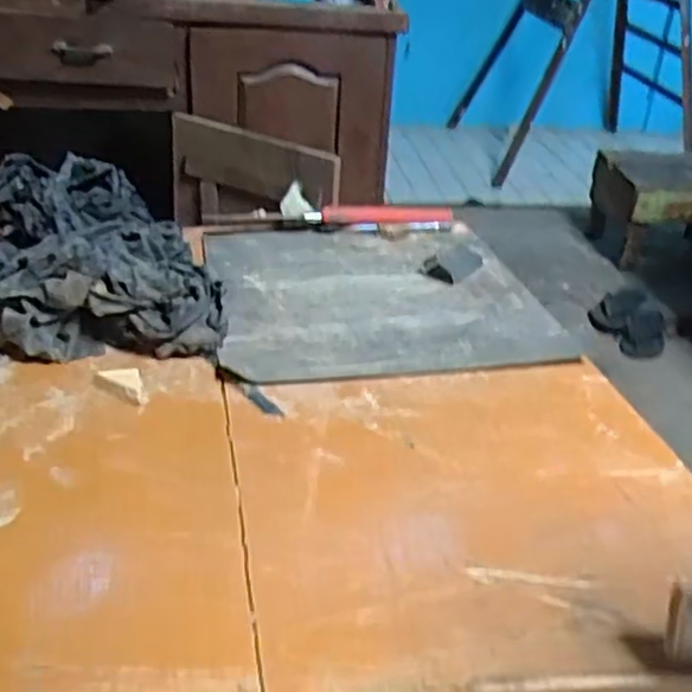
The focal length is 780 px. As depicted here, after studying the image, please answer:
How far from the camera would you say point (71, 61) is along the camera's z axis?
1.14 m

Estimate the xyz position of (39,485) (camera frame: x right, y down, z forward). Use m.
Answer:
(-0.148, 0.067, 0.389)

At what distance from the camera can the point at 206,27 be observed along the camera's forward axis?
45.45 inches

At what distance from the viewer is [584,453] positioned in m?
0.44

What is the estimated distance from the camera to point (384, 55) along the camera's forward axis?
1.20m

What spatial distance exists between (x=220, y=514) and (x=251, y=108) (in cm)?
96.5

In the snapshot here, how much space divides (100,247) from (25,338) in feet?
0.23

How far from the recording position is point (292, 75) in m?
1.20

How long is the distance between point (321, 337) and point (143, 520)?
0.19m

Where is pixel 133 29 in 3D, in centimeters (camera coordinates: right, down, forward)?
(-31.4, -46.7, 112.5)

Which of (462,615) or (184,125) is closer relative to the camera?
(462,615)

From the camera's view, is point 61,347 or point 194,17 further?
point 194,17

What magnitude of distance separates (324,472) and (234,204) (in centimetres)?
90.2

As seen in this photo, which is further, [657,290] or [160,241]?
[657,290]

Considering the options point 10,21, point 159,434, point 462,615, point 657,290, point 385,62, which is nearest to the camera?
point 462,615

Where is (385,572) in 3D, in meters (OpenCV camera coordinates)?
(0.018, 0.101, 0.358)

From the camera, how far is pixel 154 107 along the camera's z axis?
3.961 feet

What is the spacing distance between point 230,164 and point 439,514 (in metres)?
0.92

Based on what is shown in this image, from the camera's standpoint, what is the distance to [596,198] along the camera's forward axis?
95.74 inches

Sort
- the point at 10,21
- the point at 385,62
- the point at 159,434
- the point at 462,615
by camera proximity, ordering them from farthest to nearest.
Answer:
the point at 385,62 → the point at 10,21 → the point at 159,434 → the point at 462,615

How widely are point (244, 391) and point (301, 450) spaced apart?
63 millimetres

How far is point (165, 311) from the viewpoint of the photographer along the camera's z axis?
48.4cm

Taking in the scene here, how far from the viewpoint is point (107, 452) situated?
414 millimetres
